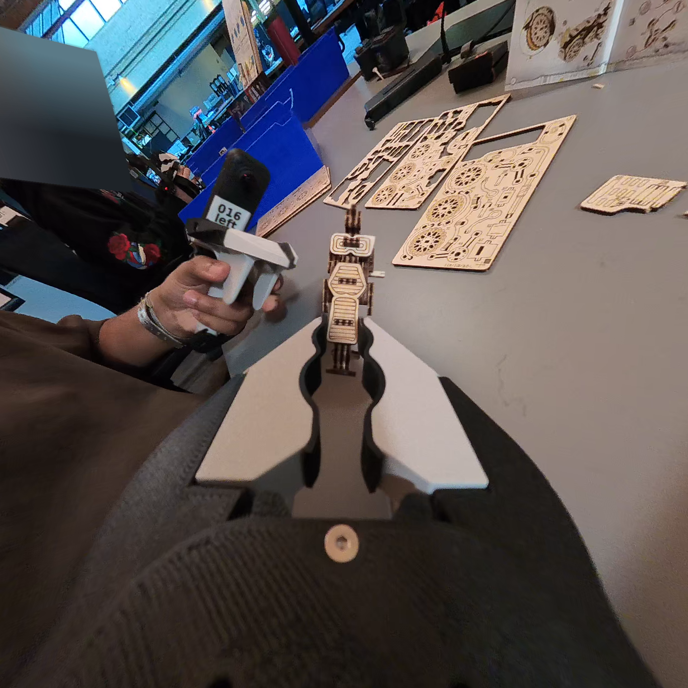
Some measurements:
What's the spatial distance between the counter at (558, 372) and pixel (201, 275)? Answer in a sentence. Answer: The direct distance between the counter at (558, 372) and pixel (201, 275) works out to 266 millimetres.
Depth reading at the counter at (558, 372)? Answer in a sentence. Answer: In camera coordinates, the counter at (558, 372) has a depth of 149 millimetres.
Depth of pixel (375, 439) from the viewer? Tell me briefly. Answer: Measured from the camera, pixel (375, 439) is 73 millimetres away.
How far is the half-built wooden model at (347, 294) to pixel (53, 617)? Answer in a sentence. Answer: Taking depth into account, the half-built wooden model at (347, 294) and pixel (53, 617) are 225 millimetres apart.
Which one's nearer, pixel (336, 509) or the half-built wooden model at (347, 294)? Answer in a sentence. Answer: Between pixel (336, 509) and the half-built wooden model at (347, 294), the one more in the foreground is the half-built wooden model at (347, 294).
how far away is pixel (361, 262) from pixel (336, 509)
Tell me briefly. Answer: distance from pixel (336, 509) to pixel (361, 262) is roughly 148 millimetres
